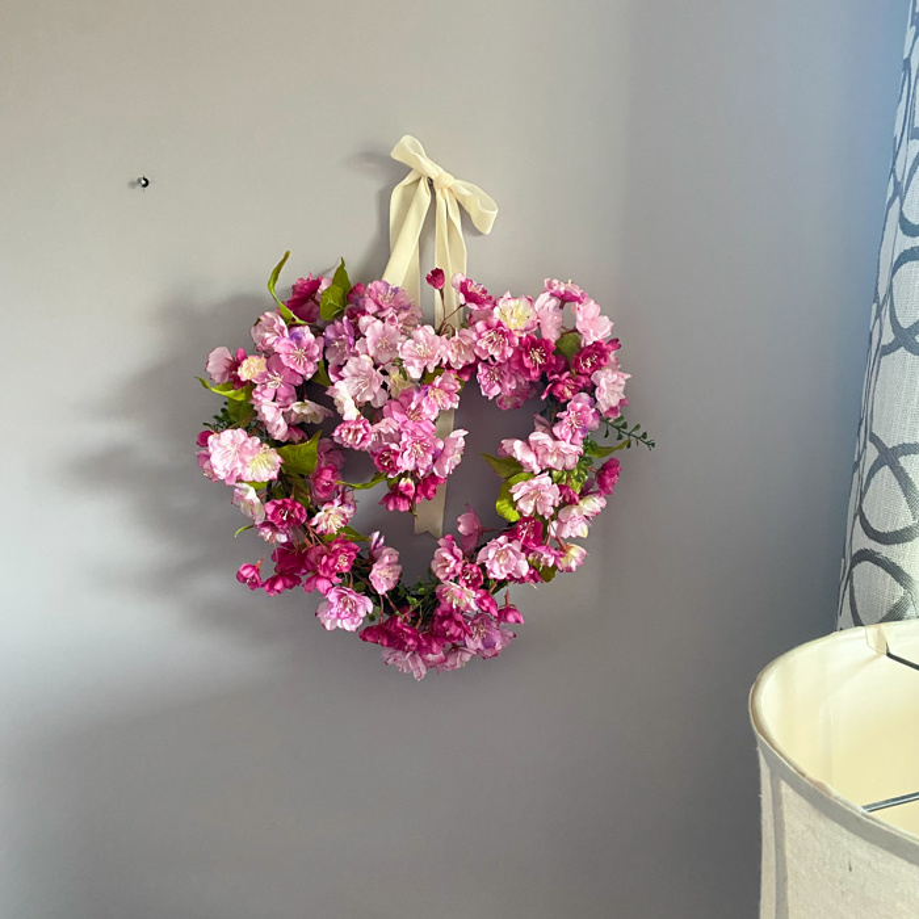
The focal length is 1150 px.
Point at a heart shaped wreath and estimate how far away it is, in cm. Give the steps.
Pixel: (410, 450)
Endpoints: (201, 466), (646, 435)
Size in the image = sqrt((646 - 201)^2 + (466 - 435)^2) = 446 px
Real size: about 35.8 cm
Depth = focal length * real size / size in the image = 1150 * 35.8 / 446 = 92.3 cm
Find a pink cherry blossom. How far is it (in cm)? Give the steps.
Pixel: (233, 454)
Endpoints: (230, 483), (234, 428)
Size in the image = sqrt((234 - 230)^2 + (483 - 428)^2) = 55 px
Real size: about 4.4 cm
Depth = focal length * real size / size in the image = 1150 * 4.4 / 55 = 92.0 cm
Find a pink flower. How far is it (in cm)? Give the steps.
Pixel: (384, 565)
Endpoints: (378, 533), (386, 591)
Size in the image = sqrt((386 - 378)^2 + (591 - 533)^2) = 59 px
Real size: about 4.8 cm
Depth = focal length * real size / size in the image = 1150 * 4.8 / 59 = 93.6 cm
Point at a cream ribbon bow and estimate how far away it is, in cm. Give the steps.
Pixel: (447, 260)
Endpoints: (419, 142), (435, 536)
Size in the image = sqrt((435 - 419)^2 + (536 - 142)^2) = 394 px
Real size: about 32.1 cm
Depth = focal length * real size / size in the image = 1150 * 32.1 / 394 = 93.7 cm
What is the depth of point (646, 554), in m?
0.961
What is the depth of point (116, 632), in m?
1.068
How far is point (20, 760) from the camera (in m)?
1.103
